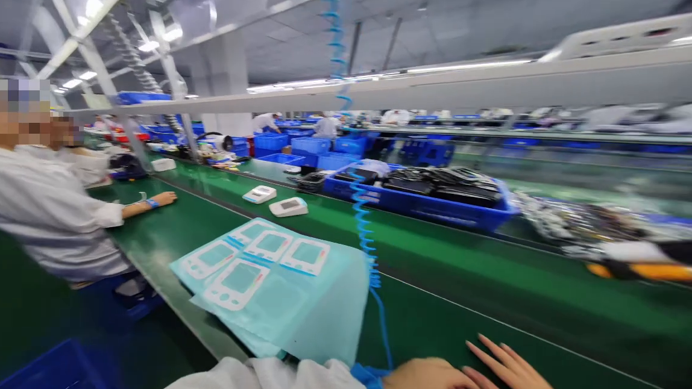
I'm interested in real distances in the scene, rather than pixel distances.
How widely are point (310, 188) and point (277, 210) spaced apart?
27.8 cm

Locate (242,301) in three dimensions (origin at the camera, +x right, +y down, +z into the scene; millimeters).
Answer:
(-177, 258, 302)

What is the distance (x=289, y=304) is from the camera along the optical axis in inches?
12.65

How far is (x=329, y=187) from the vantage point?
0.891 metres

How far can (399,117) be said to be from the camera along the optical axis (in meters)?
4.620

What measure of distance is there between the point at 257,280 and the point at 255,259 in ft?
0.209

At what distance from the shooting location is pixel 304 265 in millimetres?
410

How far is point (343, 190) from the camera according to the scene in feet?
2.916

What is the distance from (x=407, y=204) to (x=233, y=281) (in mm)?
657

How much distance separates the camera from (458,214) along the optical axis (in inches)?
31.20

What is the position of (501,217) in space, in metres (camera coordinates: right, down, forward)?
(0.446, 0.097, 0.797)

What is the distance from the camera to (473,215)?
0.790 metres

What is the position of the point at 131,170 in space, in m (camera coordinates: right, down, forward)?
(-1.198, -0.196, 0.781)

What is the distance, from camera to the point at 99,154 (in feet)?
1.769

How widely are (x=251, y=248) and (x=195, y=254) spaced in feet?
0.460

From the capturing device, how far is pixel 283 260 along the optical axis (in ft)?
1.350
